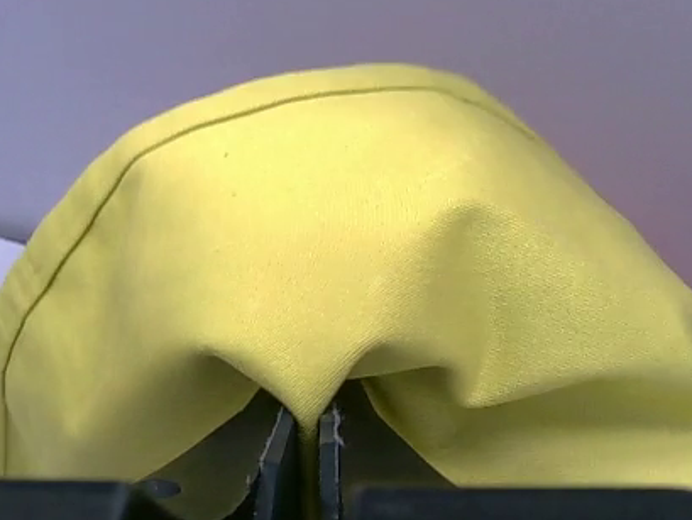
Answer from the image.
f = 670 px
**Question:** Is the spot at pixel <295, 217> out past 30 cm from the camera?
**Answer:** no

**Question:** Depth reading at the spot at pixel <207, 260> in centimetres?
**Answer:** 13.7 cm

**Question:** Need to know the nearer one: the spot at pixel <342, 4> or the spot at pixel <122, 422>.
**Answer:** the spot at pixel <122, 422>

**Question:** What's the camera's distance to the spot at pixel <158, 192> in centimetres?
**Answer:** 15.6 cm

